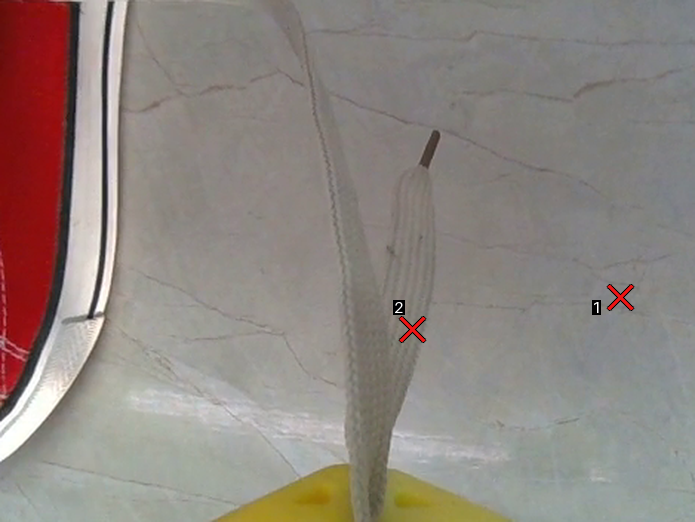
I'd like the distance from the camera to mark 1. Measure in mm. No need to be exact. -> 174
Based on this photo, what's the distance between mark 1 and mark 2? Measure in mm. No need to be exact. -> 64
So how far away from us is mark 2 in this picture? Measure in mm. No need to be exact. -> 188
